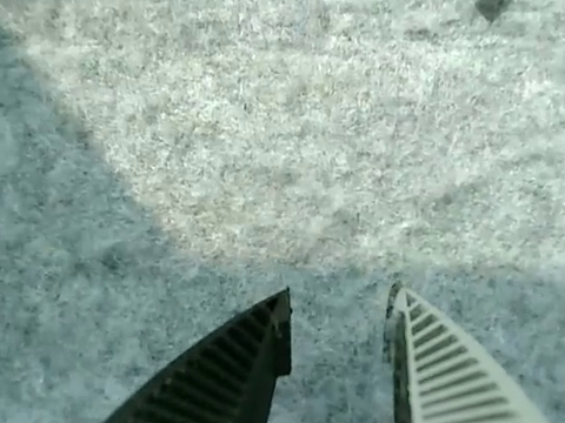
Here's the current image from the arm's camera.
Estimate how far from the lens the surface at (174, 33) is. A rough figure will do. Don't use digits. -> Fifteen centimetres
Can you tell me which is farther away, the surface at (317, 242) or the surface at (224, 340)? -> The surface at (317, 242)
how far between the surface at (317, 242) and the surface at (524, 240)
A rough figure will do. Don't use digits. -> Five centimetres
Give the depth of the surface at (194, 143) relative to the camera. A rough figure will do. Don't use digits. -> Fourteen centimetres
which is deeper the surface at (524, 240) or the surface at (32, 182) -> The surface at (32, 182)
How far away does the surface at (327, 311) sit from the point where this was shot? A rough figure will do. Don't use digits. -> Thirteen centimetres
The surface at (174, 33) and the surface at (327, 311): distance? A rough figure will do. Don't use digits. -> Eight centimetres
